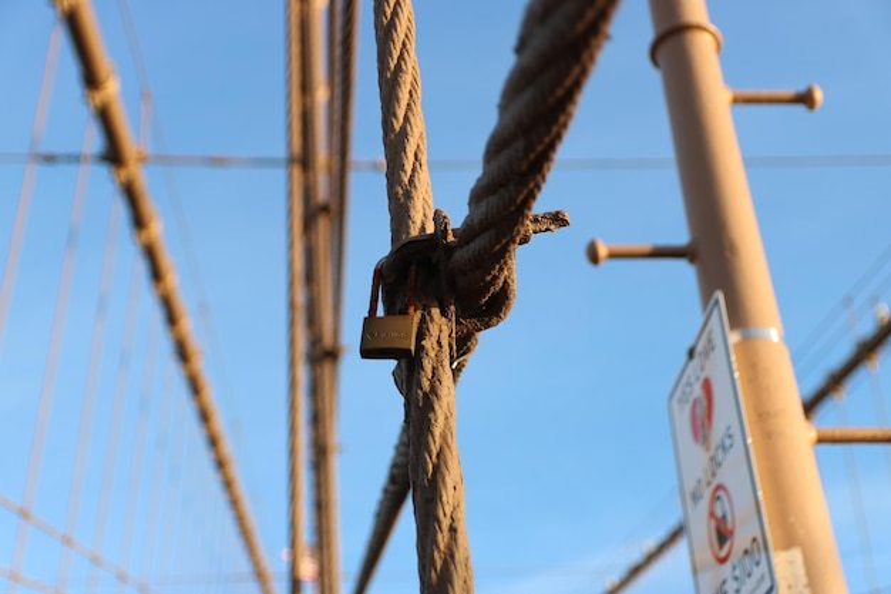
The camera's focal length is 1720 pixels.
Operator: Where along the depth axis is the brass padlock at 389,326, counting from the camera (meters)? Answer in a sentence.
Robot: The camera is 1.32 metres from the brass padlock at 389,326.
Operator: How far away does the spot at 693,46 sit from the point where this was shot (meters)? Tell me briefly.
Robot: 1.98 metres, roughly.
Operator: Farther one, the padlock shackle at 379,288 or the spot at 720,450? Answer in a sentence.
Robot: I'd go with the spot at 720,450.
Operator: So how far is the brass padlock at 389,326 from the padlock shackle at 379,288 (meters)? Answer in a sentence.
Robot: I get 0.08 metres.
